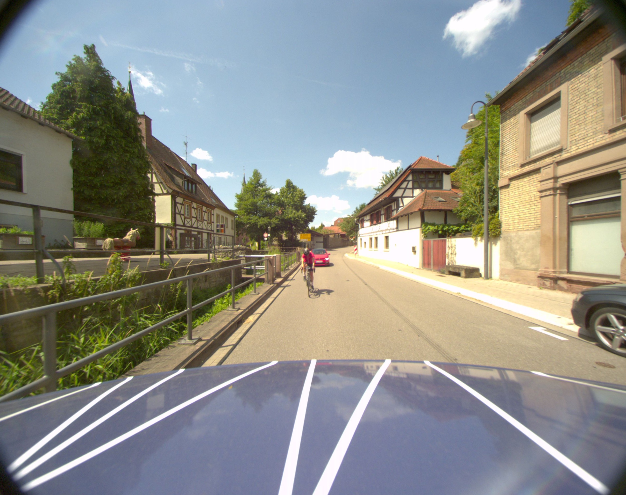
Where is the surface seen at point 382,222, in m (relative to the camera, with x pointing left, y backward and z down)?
(-6.65, -21.46, -2.69)

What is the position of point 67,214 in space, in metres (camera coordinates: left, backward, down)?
(13.55, -12.06, -1.92)

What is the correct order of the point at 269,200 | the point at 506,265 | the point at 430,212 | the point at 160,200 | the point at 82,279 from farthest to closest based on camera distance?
the point at 269,200
the point at 160,200
the point at 430,212
the point at 506,265
the point at 82,279

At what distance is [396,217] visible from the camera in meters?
17.4

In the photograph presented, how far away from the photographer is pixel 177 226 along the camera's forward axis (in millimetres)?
19886

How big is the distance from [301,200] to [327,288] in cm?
3779

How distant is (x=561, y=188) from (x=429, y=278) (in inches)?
221

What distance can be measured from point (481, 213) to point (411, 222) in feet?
18.3

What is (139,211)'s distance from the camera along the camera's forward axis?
15924 millimetres

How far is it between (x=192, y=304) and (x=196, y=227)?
66.9 feet

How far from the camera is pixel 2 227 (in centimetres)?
963

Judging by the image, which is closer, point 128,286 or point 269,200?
point 128,286

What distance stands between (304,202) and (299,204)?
142 centimetres

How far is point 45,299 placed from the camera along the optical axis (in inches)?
106

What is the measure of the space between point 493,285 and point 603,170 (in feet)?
14.8

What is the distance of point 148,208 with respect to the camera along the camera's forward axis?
633 inches

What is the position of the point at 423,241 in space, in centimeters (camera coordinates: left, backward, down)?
(-714, -1440, -55)

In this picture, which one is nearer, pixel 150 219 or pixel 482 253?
pixel 482 253

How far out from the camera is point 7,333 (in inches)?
91.3

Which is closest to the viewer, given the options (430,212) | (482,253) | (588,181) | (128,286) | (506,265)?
(128,286)

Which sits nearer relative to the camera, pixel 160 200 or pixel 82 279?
pixel 82 279

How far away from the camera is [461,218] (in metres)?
12.5

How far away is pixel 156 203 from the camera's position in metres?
19.5
